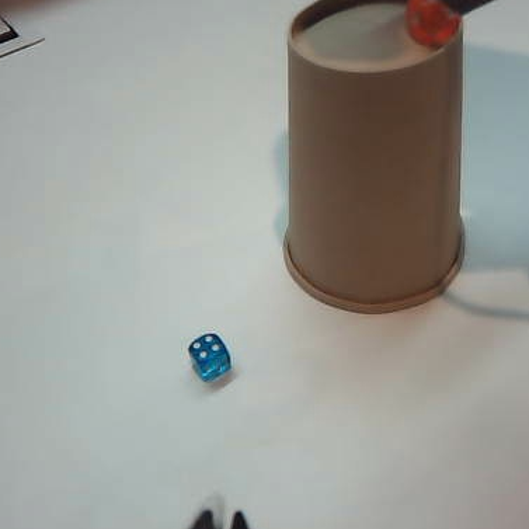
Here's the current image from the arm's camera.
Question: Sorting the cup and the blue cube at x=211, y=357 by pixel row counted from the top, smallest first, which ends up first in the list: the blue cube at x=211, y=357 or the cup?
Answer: the cup

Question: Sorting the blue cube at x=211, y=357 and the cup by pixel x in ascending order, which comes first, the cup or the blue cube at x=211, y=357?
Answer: the blue cube

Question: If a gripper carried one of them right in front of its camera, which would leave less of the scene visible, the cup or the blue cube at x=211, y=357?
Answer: the cup

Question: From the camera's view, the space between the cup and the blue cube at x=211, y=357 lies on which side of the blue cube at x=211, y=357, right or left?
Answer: right

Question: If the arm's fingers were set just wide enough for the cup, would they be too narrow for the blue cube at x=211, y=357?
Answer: no

